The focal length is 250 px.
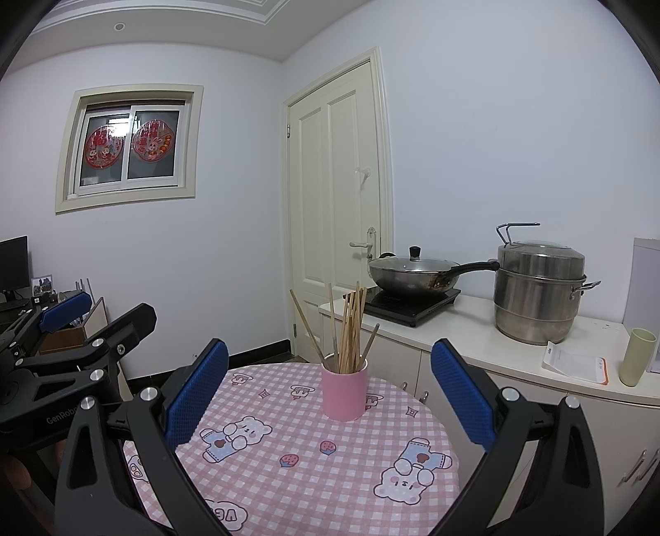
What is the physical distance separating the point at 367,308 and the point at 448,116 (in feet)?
2.811

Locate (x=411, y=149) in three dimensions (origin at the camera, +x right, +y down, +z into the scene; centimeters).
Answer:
(37.4, -54.1, 102.1)

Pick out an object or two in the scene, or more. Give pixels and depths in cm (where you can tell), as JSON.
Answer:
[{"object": "closed door", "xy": [338, 198], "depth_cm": 144.6}, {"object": "green cup", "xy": [637, 357]}, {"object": "paper packet", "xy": [575, 363]}, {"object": "white counter", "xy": [474, 342], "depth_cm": 53.3}, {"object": "lidded wok", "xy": [412, 276], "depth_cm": 71.0}, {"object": "steel steamer pot", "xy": [536, 293], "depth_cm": 45.4}]

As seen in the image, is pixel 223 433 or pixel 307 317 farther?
pixel 307 317

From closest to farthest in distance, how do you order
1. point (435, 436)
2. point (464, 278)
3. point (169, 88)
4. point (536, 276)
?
point (435, 436), point (536, 276), point (464, 278), point (169, 88)

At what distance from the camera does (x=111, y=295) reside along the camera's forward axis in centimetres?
117.4

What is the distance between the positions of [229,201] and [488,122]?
160.5 centimetres

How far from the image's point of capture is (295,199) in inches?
70.15

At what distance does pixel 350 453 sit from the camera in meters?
0.323

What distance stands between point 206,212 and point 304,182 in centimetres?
70.5

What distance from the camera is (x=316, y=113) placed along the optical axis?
1487 millimetres

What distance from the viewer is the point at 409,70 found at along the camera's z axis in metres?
0.919

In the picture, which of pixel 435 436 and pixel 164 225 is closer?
pixel 435 436

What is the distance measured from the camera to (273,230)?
1894 millimetres

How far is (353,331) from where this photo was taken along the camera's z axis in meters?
0.469

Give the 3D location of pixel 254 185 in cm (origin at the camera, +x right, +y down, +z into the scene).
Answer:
(-54.3, -60.8, 174.8)

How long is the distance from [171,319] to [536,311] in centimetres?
186.7

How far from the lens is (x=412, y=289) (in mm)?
730
